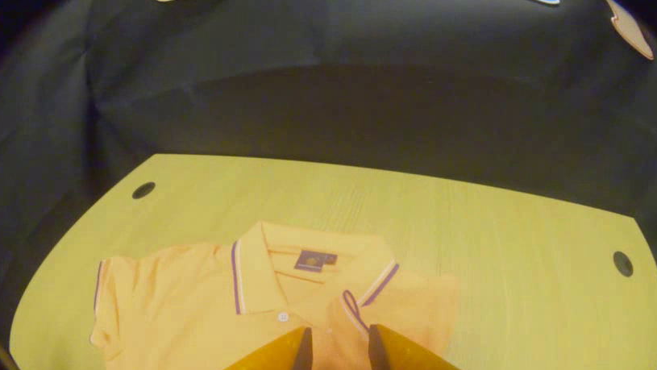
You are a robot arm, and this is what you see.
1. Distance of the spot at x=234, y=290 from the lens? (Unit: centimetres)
21.0cm
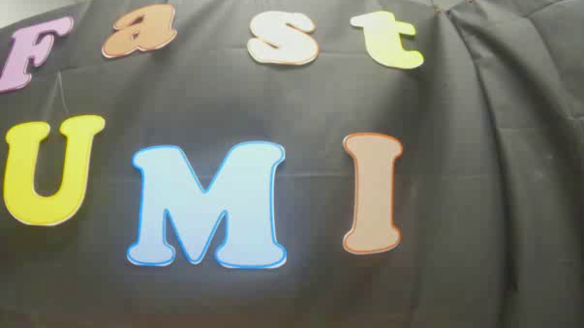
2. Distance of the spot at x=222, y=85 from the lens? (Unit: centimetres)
80.4cm
